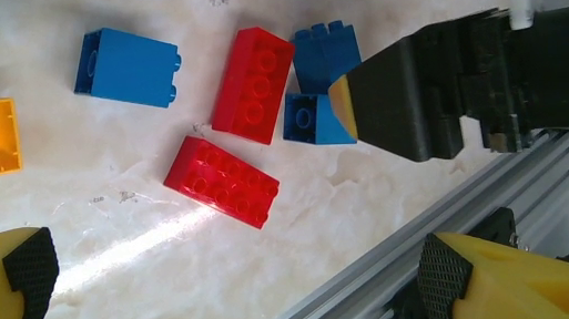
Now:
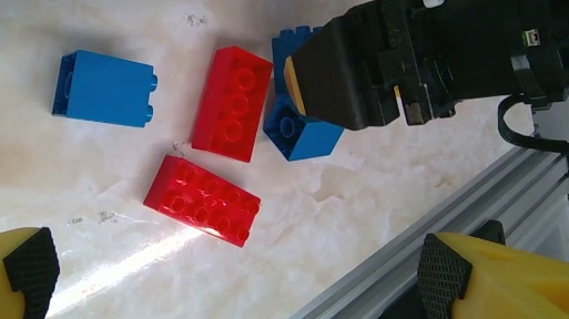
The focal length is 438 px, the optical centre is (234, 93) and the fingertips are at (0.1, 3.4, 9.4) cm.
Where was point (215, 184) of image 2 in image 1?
[236, 166]
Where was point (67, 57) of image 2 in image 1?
[90, 34]
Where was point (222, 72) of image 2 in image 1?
[244, 54]
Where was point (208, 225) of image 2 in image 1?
[228, 206]
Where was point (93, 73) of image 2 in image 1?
[118, 52]
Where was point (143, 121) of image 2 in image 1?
[167, 101]
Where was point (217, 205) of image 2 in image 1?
[237, 187]
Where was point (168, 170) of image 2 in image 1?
[188, 151]
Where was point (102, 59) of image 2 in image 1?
[127, 38]
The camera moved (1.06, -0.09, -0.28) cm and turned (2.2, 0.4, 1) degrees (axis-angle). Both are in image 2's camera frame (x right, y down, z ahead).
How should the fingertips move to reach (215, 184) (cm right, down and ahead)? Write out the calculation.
Same point in image 1: (236, 166)
Lens distortion: small
With the camera's turn undone = (236, 166) rotated by (-2.2, -0.4, -1) degrees = (234, 183)
Shift in x = 234 - 215 = 19 px
Pixels from centre = 234 - 234 = 0 px
Depth = (focal length × move right - pixels from centre × move ahead) / shift = (438 × 1.06 - 0 × (-0.28)) / 19 = (464.28 - 0) / 19 = 464.28 / 19 = 24.4 cm
Right of the camera = (x - centre x) × depth / focal length = (215 - 234) × 24.4 / 438 = -1.1 cm
Down from the camera = (y - centre y) × depth / focal length = (184 - 93) × 24.4 / 438 = 5.1 cm
From the fingertips = (right, down, depth) - fingertips = (-1.1, 5.1, 24.4) - (0.1, 3.4, 9.4) = (-1.2, 1.7, 15.0) cm
Would the fingertips close on that exact spot? no
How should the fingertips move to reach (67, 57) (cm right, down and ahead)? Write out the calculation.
Same point in image 1: (90, 34)
Lens distortion: small
With the camera's turn undone = (90, 34) rotated by (-2.2, -0.4, -1) degrees = (86, 53)
Shift in x = 86 - 67 = 19 px
Pixels from centre = 86 - 234 = -148 px
Depth = (focal length × move right - pixels from centre × move ahead) / shift = (438 × 1.06 - (-148) × (-0.28)) / 19 = (464.28 - 41.44) / 19 = 422.84 / 19 = 22.3 cm
Right of the camera = (x - centre x) × depth / focal length = (67 - 234) × 22.3 / 438 = -8.5 cm
Down from the camera = (y - centre y) × depth / focal length = (57 - 93) × 22.3 / 438 = -1.8 cm
From the fingertips = (right, down, depth) - fingertips = (-8.5, -1.8, 22.3) - (0.1, 3.4, 9.4) = (-8.6, -5.2, 12.9) cm
Would the fingertips close on that exact spot? no
